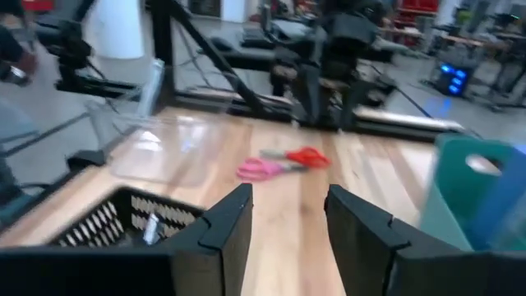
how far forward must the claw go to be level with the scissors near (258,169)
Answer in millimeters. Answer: 303
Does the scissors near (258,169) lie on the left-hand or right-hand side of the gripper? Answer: left
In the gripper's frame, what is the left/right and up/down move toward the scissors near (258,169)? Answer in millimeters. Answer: left: 20 / down: 130
